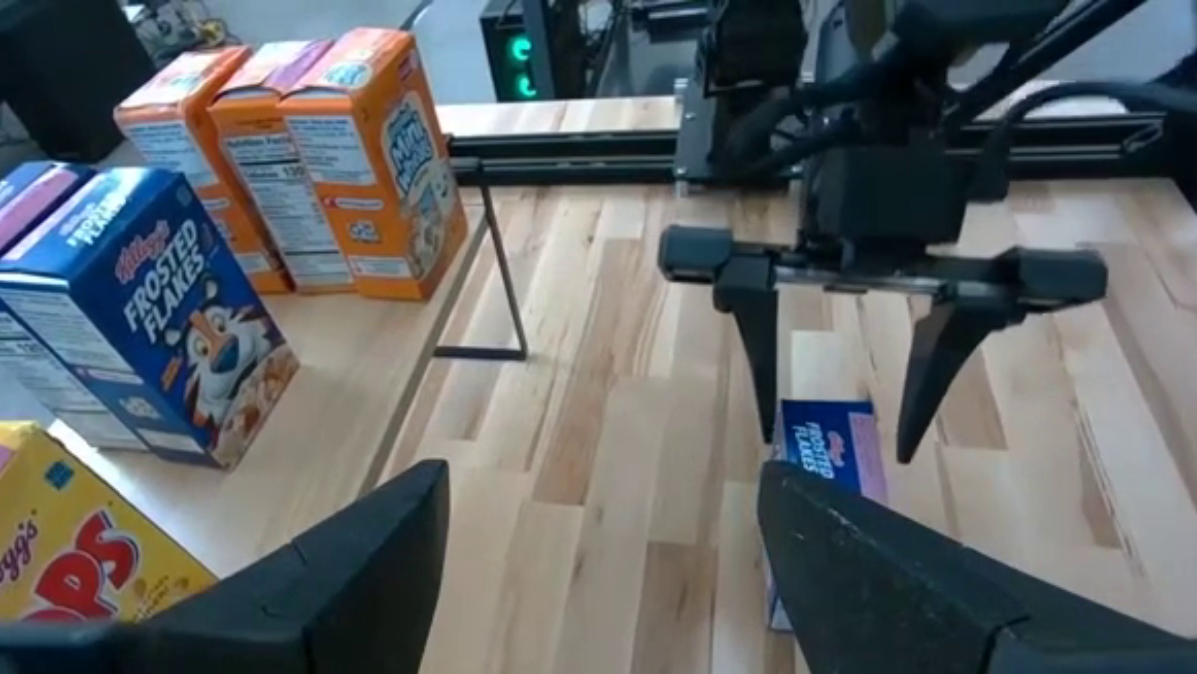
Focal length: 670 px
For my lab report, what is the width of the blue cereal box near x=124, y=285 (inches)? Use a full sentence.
Side to side, the width of the blue cereal box near x=124, y=285 is about 3.2 in.
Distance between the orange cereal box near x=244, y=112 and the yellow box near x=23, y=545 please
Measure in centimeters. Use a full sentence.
The distance separating the orange cereal box near x=244, y=112 and the yellow box near x=23, y=545 is roughly 21.5 cm.
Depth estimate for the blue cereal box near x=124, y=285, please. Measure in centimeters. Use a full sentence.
The z-distance from the camera to the blue cereal box near x=124, y=285 is 25.6 cm.
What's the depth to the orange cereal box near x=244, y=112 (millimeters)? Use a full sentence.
The distance from the camera to the orange cereal box near x=244, y=112 is 311 mm.
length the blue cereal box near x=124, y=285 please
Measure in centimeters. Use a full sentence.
The actual length of the blue cereal box near x=124, y=285 is close to 12.3 cm.
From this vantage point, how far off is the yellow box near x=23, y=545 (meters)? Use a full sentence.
The distance from the camera to the yellow box near x=23, y=545 is 0.179 m.
